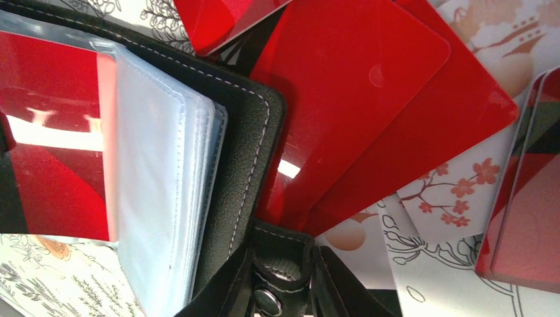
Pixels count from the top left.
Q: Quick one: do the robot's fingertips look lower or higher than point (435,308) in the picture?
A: higher
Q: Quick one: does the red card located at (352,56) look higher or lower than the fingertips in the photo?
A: higher
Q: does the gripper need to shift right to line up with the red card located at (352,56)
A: yes
